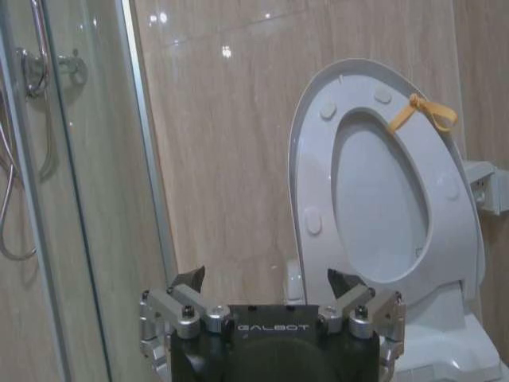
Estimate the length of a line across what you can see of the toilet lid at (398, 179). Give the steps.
Real span ≈ 35.8 cm
Opposite edges: (290, 193), (463, 172)
Apparent span = √((463 − 290)² + (193 − 172)²) = 174 px
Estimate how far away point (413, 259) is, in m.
0.590
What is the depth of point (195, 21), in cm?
84.1
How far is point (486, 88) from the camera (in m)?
0.759
